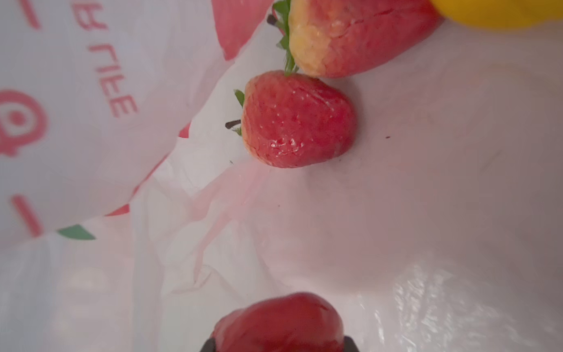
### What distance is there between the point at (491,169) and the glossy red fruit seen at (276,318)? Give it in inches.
Approx. 3.8 inches

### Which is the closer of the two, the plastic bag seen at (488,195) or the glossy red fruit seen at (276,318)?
The glossy red fruit

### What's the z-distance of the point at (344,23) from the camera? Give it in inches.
Approx. 4.5 inches

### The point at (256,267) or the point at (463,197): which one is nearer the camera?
The point at (463,197)

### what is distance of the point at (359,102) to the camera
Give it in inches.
Approx. 5.9 inches

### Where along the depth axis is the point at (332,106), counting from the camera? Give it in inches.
Approx. 5.4 inches

